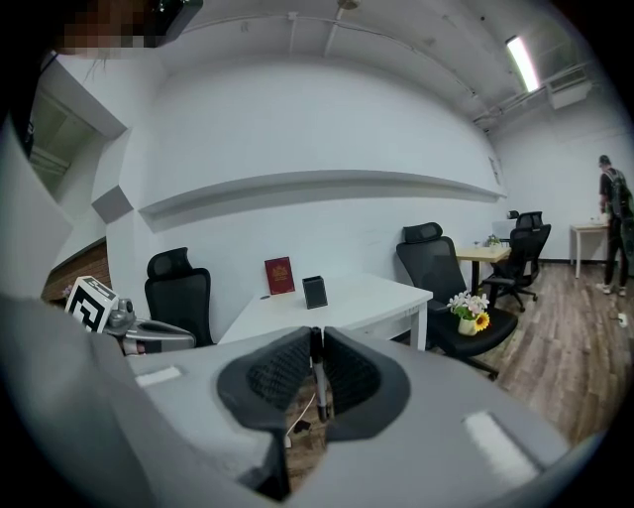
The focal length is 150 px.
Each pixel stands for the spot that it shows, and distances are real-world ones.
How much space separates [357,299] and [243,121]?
50.42 inches

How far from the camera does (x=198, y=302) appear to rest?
27.51 inches

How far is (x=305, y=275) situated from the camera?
1.019 m

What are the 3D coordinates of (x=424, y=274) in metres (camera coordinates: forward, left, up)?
(0.987, -0.803, -0.168)

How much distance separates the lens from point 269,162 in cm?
80.5

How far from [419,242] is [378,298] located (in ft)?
2.654

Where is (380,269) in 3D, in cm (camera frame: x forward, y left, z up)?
(115.1, -50.6, -13.9)

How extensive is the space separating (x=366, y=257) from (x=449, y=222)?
1.216 m

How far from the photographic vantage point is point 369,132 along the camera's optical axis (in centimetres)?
96.5

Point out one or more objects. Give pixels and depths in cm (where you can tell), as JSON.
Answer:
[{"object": "thin dark pen", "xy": [320, 382]}, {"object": "holder", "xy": [315, 291], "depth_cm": 60.3}, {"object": "red book", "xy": [279, 275], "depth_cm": 91.1}]

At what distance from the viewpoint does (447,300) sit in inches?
34.14

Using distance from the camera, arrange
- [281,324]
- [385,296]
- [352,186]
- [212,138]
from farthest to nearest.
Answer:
1. [352,186]
2. [212,138]
3. [385,296]
4. [281,324]

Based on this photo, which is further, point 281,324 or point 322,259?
point 322,259

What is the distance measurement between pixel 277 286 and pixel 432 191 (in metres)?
1.754

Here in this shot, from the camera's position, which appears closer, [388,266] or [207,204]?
[207,204]

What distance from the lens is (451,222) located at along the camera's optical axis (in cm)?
138.2

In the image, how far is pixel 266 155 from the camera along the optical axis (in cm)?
79.9

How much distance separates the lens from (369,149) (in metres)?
0.959
